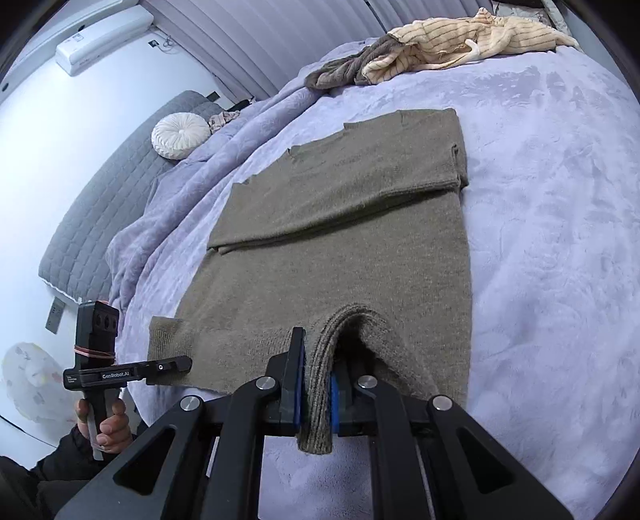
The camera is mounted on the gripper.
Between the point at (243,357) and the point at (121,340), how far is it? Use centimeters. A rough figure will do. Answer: 61 cm
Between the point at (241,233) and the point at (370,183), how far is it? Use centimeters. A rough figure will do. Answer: 21 cm
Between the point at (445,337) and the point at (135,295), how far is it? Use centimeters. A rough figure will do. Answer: 79 cm
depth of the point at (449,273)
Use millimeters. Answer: 152 mm
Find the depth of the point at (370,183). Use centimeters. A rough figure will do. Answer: 25 cm
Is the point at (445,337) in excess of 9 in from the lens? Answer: no
